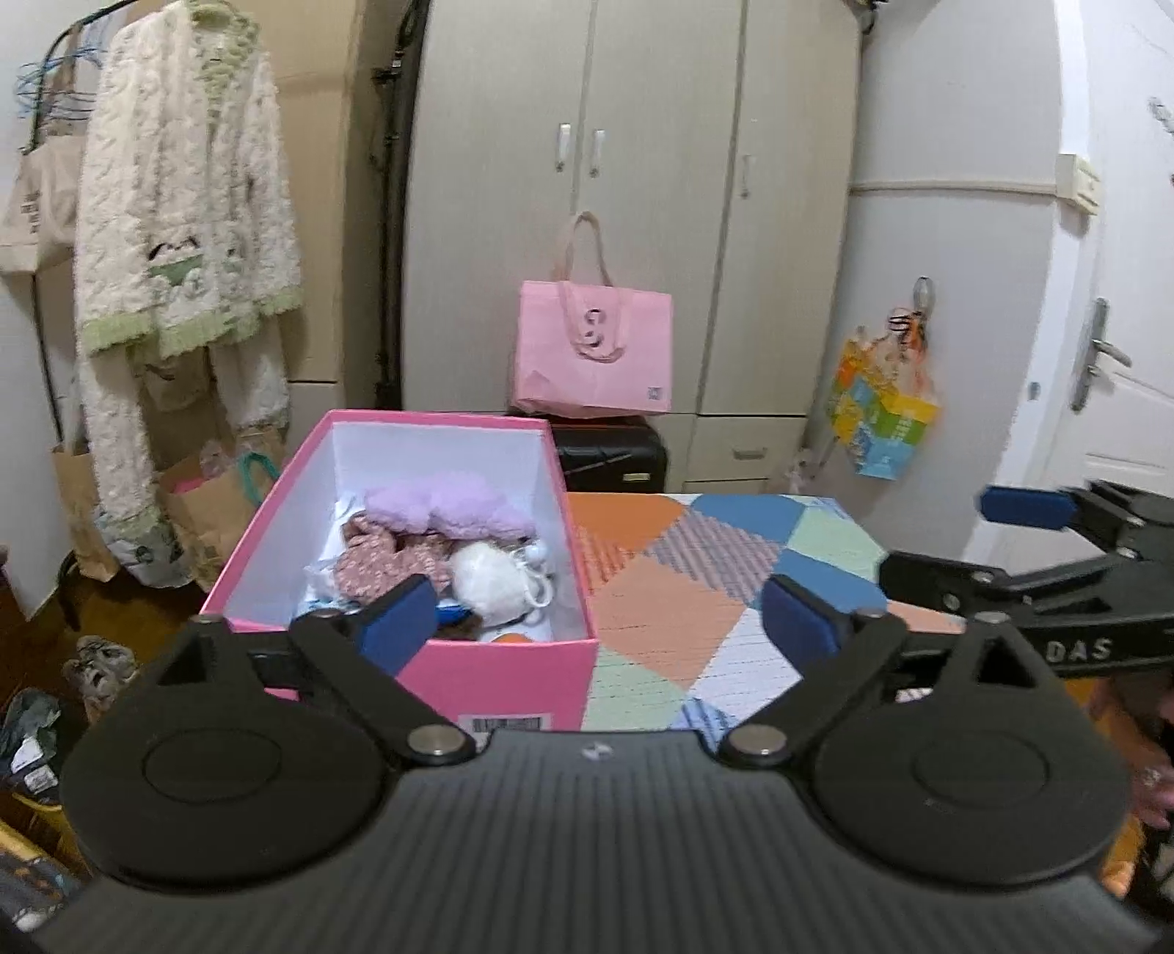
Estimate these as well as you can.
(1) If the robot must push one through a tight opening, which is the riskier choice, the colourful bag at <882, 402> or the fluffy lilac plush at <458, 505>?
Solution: The colourful bag.
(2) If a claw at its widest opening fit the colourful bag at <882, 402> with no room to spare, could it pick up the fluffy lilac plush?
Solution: Yes.
